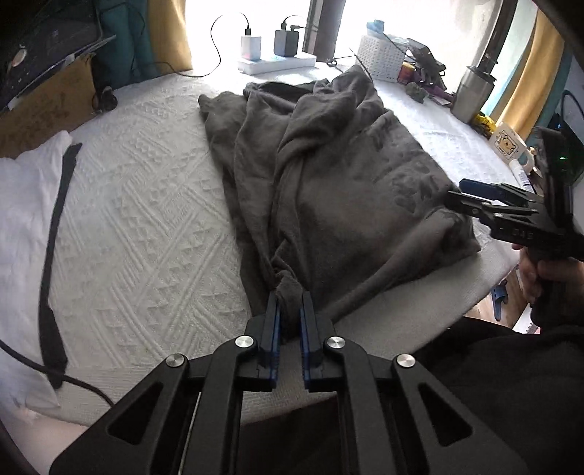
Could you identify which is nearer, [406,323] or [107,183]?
[406,323]

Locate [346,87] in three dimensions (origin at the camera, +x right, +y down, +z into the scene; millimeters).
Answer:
(82, -228, 256)

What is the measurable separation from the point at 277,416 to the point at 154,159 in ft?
0.825

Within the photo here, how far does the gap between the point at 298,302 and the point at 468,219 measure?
0.634 feet

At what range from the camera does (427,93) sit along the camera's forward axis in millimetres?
344

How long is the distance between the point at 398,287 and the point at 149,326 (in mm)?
183

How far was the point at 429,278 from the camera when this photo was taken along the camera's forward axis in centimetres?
16.1

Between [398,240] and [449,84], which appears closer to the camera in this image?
[398,240]

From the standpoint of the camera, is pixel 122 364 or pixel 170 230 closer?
pixel 122 364

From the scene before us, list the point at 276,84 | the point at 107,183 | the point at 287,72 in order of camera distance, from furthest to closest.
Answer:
the point at 287,72, the point at 276,84, the point at 107,183

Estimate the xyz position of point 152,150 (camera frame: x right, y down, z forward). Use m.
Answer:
(-0.152, -0.105, 0.198)

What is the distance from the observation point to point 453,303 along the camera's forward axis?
0.149 metres

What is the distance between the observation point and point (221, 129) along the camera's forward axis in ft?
0.648

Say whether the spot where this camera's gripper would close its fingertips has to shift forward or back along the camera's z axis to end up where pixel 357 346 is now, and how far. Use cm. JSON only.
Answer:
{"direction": "back", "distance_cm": 5.5}

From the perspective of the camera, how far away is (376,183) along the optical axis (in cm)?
18.2

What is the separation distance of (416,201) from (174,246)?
0.667ft

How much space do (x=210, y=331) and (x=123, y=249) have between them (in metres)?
0.099

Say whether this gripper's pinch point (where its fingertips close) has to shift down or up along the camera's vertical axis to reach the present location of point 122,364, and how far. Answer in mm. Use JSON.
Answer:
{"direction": "down", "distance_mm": 47}

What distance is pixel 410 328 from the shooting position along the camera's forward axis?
13.8cm

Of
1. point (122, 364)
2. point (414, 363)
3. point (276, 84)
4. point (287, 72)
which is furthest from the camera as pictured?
point (287, 72)

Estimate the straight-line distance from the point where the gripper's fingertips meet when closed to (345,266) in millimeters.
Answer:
43

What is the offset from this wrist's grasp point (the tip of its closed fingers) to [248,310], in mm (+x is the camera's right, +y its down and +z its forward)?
(-26, 7, 8)

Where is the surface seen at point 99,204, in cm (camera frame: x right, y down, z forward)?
(-19.1, -4.1, 16.2)

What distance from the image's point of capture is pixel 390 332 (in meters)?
0.137

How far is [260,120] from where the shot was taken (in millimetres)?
202

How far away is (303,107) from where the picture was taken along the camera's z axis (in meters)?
0.198

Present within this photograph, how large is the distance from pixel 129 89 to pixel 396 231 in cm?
54.1
